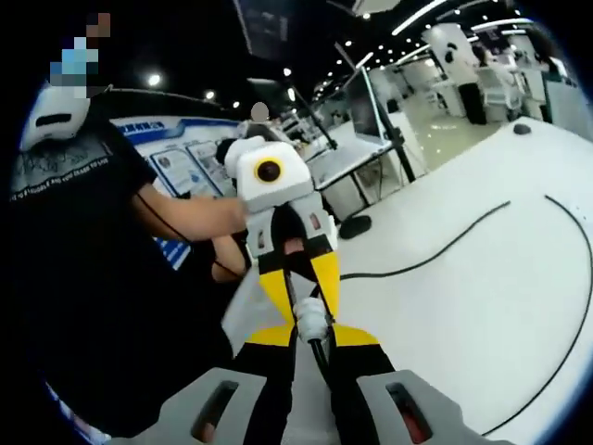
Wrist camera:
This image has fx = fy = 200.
Looking from the camera, how much further away is the point at (x=295, y=126) than the point at (x=246, y=330)? I need it in feet. Round it. 12 ft
hey which is further back, the point at (x=334, y=115) or the point at (x=470, y=215) the point at (x=334, y=115)
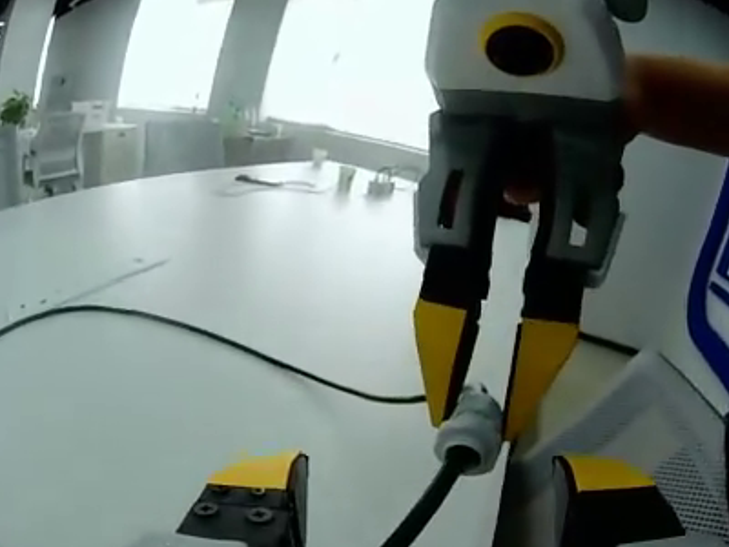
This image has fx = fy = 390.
hey which is further back, the point at (x=174, y=190) or the point at (x=130, y=299) the point at (x=174, y=190)
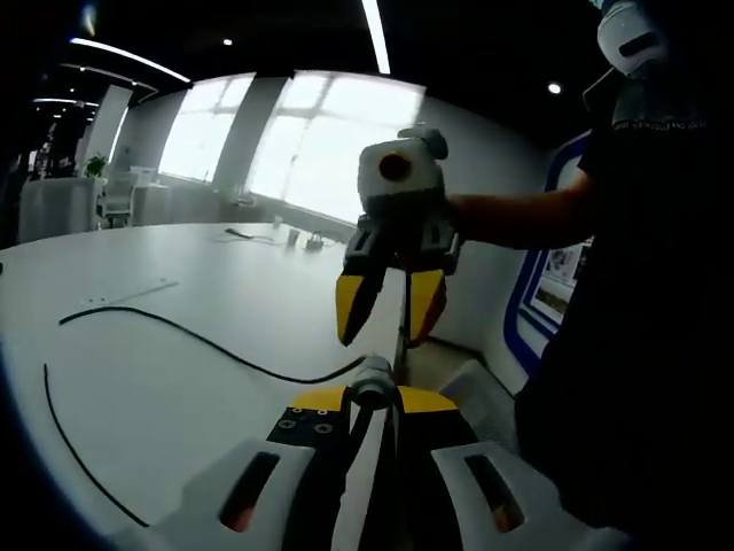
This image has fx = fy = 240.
hey which is further back, the point at (x=437, y=227) or the point at (x=275, y=115) the point at (x=275, y=115)
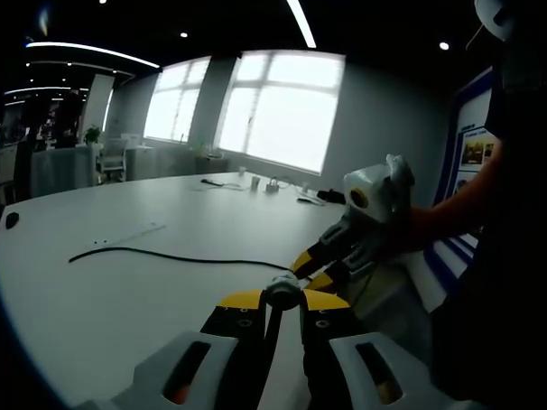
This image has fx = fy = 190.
hey which is further back, the point at (x=145, y=88) or the point at (x=238, y=116) the point at (x=145, y=88)
